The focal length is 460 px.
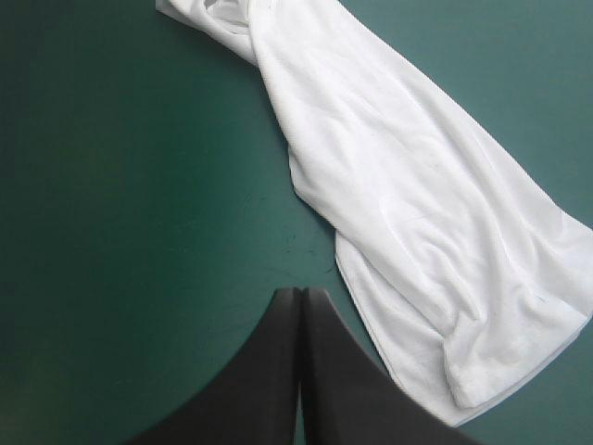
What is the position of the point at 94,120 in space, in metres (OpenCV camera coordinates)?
(-0.204, -0.082, 0.468)

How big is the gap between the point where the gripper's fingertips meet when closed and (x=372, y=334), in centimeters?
26.0

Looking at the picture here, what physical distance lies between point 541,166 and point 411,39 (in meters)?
0.198

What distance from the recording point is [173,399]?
13.61 inches

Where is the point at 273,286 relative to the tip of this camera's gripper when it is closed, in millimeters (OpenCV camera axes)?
(-20, 39, 263)

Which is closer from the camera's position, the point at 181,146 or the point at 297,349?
the point at 297,349

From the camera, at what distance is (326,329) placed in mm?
95

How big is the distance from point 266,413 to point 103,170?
41.8cm

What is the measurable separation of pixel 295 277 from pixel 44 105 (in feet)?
1.050

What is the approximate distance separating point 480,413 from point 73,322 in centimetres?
32.1

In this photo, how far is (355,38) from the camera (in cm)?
50.3

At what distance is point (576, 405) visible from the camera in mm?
338

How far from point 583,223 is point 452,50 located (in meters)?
0.226

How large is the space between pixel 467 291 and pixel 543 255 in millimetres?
75

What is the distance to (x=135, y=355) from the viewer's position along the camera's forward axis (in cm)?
36.1

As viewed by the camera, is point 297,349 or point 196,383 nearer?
point 297,349

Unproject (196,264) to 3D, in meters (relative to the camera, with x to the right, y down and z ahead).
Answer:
(-0.085, 0.055, 0.394)

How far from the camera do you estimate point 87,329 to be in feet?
1.214

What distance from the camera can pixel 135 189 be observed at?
0.429 m

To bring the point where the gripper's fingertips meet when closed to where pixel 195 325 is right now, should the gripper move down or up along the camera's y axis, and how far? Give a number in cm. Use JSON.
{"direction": "down", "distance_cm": 6.8}

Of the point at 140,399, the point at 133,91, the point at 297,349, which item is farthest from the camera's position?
the point at 133,91

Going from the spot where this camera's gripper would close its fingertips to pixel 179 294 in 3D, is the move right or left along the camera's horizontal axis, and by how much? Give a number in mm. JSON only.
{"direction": "left", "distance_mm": 98}

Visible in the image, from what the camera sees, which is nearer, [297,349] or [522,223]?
[297,349]

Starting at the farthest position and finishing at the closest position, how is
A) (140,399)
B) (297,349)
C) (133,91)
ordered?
(133,91), (140,399), (297,349)

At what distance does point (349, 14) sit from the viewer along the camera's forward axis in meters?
0.518

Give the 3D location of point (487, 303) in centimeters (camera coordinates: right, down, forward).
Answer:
(15.5, 8.3, 37.3)

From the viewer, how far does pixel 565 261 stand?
0.380 m
